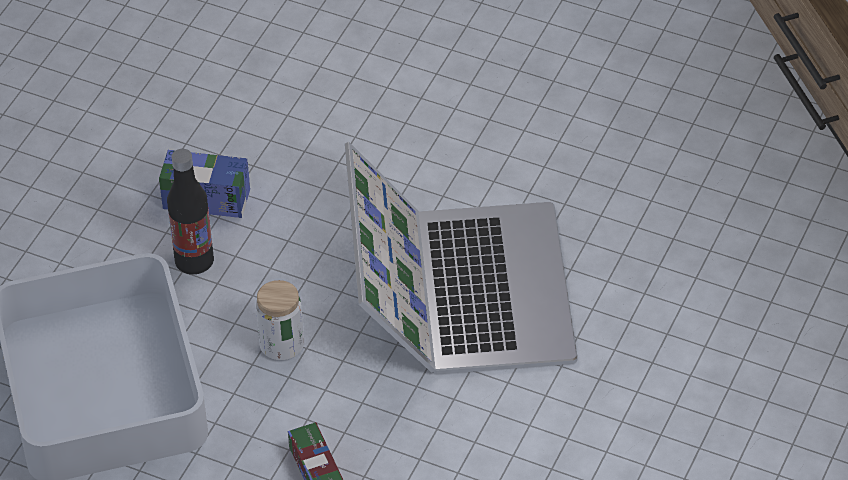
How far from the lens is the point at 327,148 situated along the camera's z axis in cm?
451.0

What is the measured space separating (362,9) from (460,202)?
1.514ft

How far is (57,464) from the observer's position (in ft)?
13.313

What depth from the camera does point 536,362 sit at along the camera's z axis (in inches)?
165.34

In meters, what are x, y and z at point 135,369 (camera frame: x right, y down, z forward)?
(-0.426, 0.191, 4.216)

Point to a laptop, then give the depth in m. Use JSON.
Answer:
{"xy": [460, 278], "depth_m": 4.308}

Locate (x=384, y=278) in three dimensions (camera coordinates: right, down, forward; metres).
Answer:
(-0.058, 0.056, 4.169)

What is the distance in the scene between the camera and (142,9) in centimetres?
472.8

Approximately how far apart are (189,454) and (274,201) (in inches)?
19.75

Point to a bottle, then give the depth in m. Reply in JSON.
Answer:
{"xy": [189, 217], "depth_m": 4.244}

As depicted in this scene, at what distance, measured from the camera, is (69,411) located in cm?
416.6

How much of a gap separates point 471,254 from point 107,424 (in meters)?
0.616

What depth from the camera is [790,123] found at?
4.526 m

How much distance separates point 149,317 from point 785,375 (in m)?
0.949

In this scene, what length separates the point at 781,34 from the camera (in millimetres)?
4346

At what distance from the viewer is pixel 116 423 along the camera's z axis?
4.149 m

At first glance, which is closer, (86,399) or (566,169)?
(86,399)
